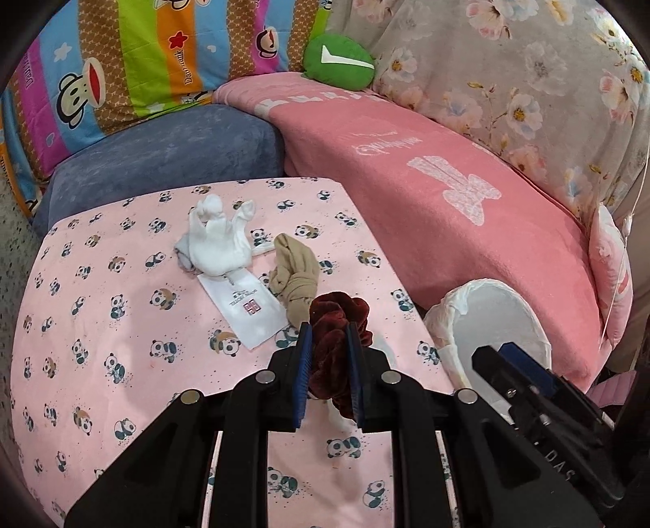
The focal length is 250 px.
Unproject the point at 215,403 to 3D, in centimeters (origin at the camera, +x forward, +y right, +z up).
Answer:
(6.8, -3.9, -4.6)

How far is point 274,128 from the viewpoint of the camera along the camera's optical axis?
2.138 feet

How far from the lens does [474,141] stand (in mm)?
831

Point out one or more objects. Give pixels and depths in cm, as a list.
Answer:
- flat white printed packet [248,312]: 26.3 cm
- bunched white glove [217,240]: 26.2 cm
- dark red velvet scrunchie [336,324]: 12.3 cm
- knotted tan stocking [297,280]: 26.8 cm

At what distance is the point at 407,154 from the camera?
0.541 m

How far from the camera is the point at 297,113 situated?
23.66 inches

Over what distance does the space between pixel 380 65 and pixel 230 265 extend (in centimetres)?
119.0

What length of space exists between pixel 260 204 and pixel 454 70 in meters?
0.957

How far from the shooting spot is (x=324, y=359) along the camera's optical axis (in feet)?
0.373

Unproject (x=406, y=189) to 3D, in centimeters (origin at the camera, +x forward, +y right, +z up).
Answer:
(45.7, 14.7, 14.9)

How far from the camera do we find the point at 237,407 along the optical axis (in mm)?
62

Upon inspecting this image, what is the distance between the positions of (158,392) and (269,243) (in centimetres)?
23.9

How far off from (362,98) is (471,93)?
0.454 m

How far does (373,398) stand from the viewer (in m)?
0.071

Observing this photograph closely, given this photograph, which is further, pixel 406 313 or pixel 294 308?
pixel 406 313

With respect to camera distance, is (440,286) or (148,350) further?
(440,286)

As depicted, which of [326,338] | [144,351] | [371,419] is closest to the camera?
[371,419]

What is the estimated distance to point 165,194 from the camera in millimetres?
371
